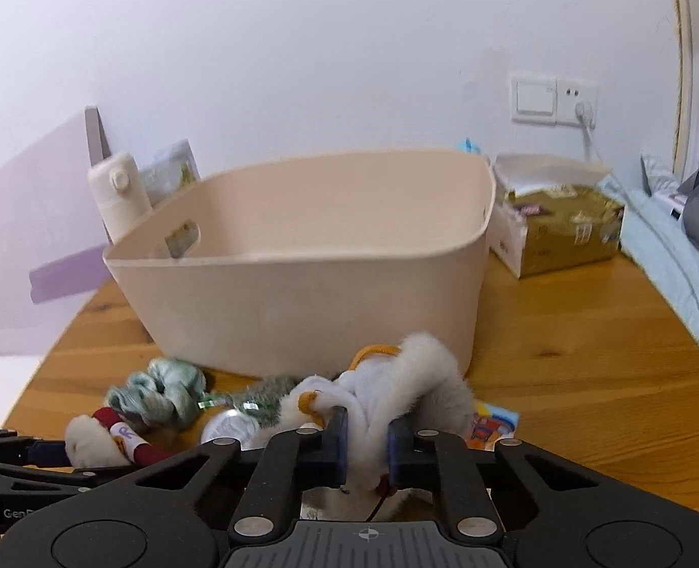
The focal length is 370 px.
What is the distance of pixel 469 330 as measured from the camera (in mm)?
218

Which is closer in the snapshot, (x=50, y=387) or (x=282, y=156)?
(x=50, y=387)

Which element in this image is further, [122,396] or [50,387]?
[50,387]

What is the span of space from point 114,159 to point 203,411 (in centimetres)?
30.9

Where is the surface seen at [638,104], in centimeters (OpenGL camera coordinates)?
(53.9, 36.8, -50.7)

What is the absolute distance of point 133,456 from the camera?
172 millimetres

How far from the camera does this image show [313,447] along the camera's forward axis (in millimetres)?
92

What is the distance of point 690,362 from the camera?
0.690 feet

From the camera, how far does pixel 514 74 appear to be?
0.531m

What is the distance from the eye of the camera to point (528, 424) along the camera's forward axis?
0.209 meters

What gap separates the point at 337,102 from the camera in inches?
23.36

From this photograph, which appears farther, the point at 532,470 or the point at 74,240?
the point at 74,240

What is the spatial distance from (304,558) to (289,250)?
39.1cm

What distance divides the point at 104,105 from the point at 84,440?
2.358 ft

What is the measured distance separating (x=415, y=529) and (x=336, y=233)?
1.182 ft

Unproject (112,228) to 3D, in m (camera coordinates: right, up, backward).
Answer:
(-0.285, 0.074, -0.390)

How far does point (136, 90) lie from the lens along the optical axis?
0.579 m

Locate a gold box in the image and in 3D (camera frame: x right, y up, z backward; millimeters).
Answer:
(558, 226), at (188, 57, -306)
